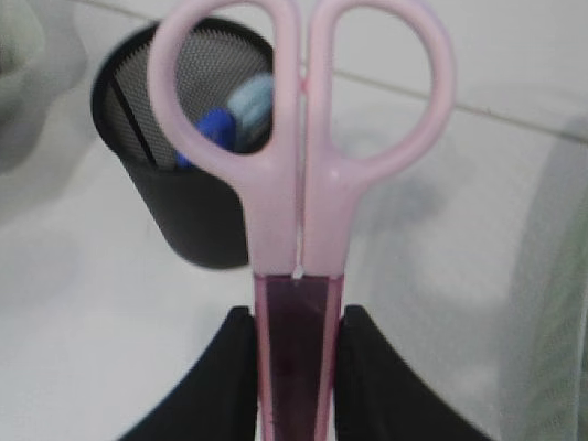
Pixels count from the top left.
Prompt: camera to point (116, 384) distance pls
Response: 27.9 centimetres.

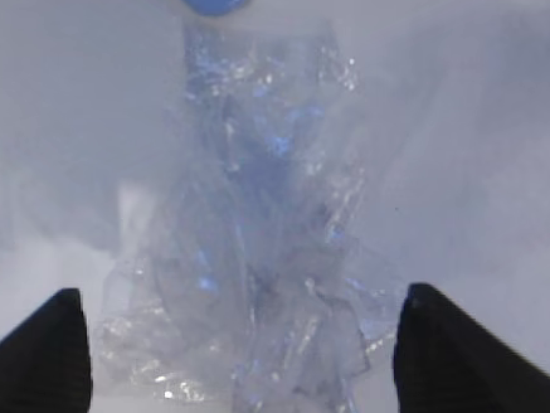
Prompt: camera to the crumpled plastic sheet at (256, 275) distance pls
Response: 15.8 centimetres.

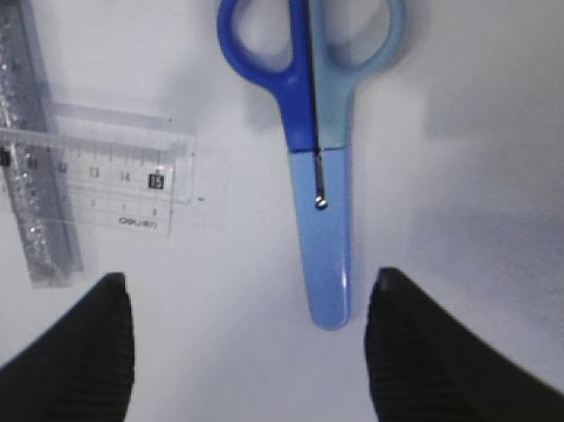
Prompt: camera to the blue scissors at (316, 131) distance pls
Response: 17.7 centimetres.

